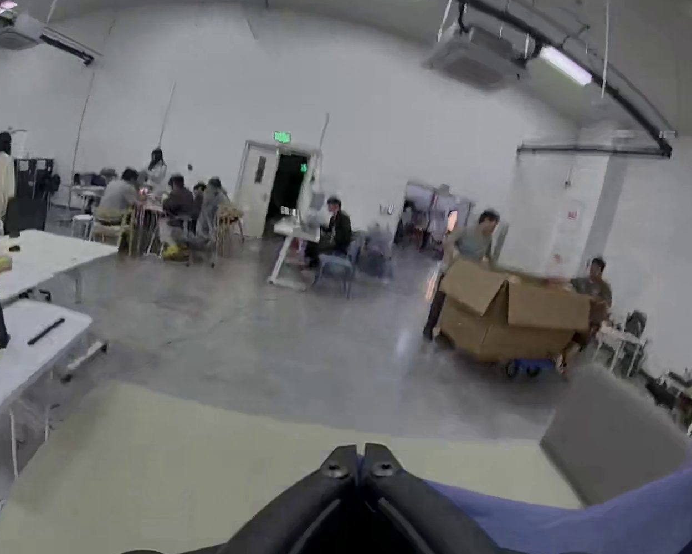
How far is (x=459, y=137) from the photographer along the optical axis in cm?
644.2

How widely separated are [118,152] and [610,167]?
37.423ft

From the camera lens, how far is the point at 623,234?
5.511m

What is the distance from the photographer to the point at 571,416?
1068 mm

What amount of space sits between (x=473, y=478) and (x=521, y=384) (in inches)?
101.65

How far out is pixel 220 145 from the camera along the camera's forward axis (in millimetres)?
6026

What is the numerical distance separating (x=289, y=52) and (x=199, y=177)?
3.276 m

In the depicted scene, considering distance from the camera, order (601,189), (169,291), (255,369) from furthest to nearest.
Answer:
(601,189), (169,291), (255,369)

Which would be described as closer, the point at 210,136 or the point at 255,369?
the point at 255,369

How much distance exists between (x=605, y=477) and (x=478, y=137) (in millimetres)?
7266

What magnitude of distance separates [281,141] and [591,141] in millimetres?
7372

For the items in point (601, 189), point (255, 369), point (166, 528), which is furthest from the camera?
point (601, 189)

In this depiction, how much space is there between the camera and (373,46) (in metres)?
5.719

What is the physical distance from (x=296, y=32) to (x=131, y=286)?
19.766 ft

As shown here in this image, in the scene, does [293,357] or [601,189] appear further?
[601,189]

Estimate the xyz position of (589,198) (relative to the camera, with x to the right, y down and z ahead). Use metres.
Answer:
(5.830, -2.071, 6.038)

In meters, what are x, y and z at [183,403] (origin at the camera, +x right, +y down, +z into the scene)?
(-0.616, 0.458, 1.017)

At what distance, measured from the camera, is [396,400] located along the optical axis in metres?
2.258

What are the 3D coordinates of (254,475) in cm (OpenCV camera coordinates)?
(-28.4, 59.4, 80.4)

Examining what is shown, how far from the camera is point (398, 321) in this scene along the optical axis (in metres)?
4.028

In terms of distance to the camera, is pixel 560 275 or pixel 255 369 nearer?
pixel 255 369

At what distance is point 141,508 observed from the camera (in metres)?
0.557

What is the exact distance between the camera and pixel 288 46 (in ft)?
18.275
